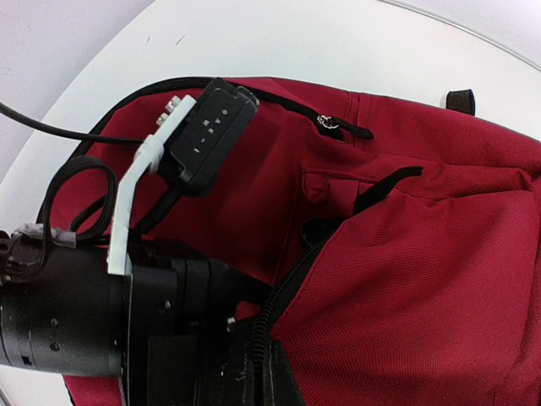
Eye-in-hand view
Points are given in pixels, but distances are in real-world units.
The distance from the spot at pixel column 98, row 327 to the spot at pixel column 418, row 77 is 34.1 cm.
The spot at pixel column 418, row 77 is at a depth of 26.6 cm.
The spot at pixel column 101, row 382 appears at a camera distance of 13.1 cm.
